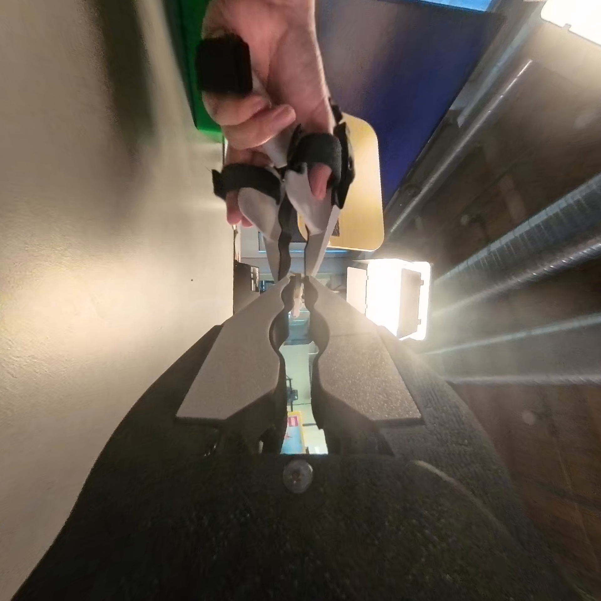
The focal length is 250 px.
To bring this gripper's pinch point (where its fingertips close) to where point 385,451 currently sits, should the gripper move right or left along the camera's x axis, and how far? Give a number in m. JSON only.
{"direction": "right", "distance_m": 0.020}

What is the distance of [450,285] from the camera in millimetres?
2681

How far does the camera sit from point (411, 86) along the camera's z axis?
1.278m

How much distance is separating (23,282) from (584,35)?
1.114m

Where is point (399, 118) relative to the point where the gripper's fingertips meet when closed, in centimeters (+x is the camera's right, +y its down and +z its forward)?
(55.9, -101.5, 126.8)

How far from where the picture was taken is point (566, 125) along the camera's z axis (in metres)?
1.935

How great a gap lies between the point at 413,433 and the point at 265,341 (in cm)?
5.1

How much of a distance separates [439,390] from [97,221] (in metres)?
0.138

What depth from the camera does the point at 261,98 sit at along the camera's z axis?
6.28 inches

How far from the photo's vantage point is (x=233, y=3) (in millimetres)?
142

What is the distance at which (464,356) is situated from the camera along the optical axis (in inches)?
104.39

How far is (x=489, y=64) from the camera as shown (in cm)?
206.9

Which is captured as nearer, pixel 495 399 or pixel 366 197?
pixel 366 197

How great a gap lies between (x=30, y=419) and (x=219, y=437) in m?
0.057

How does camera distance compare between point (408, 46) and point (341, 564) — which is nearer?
point (341, 564)

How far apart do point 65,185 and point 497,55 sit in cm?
315.5

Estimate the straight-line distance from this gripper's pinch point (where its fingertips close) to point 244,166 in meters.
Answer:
0.104

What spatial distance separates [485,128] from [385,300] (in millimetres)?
2759

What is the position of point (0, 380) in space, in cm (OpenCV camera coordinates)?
(-7.5, 2.0, 6.3)

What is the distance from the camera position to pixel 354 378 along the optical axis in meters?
0.075

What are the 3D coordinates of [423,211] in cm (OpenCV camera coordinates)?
(175.7, -127.2, 361.5)

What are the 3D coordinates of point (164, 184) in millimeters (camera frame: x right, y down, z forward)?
(-95, -81, 176)

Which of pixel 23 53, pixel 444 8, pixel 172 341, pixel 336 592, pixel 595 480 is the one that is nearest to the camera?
pixel 336 592

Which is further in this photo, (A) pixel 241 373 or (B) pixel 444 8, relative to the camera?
(B) pixel 444 8

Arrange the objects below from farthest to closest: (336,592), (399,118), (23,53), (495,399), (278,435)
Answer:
(495,399)
(399,118)
(278,435)
(23,53)
(336,592)

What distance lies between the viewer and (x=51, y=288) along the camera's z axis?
79mm

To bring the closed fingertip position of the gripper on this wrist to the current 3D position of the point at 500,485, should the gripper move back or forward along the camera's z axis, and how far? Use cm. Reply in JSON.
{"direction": "back", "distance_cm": 10.1}
